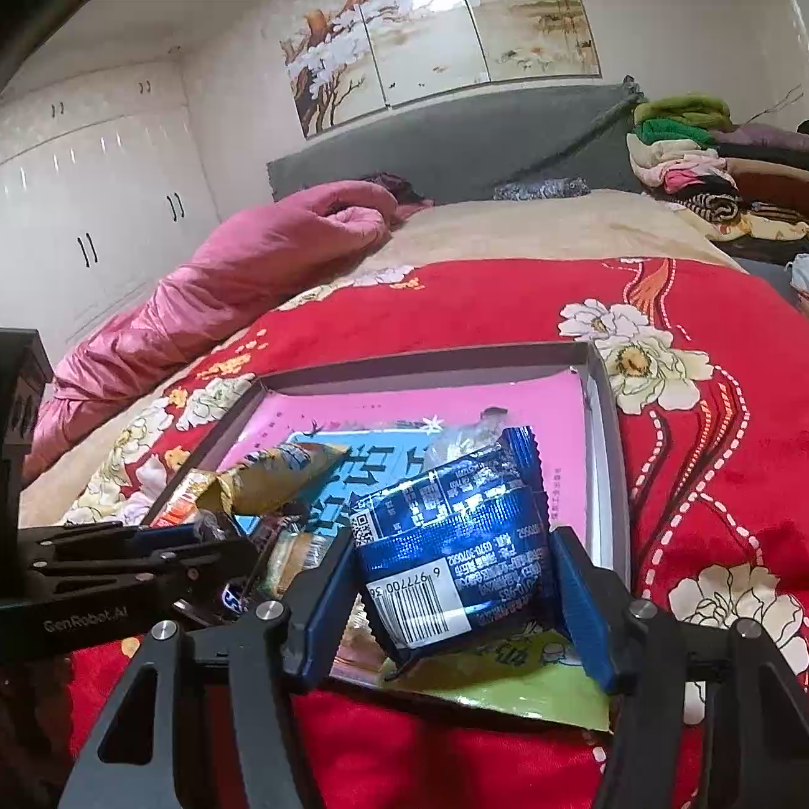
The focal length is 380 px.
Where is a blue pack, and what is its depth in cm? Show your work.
Location: (450, 546)
Edge pixels: (362, 578), (544, 522)
Size in the image = √((544 - 362)² + (578 - 522)²) = 190 px
True size ≈ 5.4 cm
Distance from the camera = focal length · true size / size in the image = 380 · 5.4 / 190 = 10.8 cm
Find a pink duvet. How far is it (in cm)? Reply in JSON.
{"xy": [267, 254], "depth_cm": 65.7}
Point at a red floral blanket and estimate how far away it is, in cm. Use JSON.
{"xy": [743, 447], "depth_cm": 16.1}
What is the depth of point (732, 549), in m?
0.13
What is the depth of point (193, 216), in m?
1.93
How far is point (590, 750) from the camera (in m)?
0.09
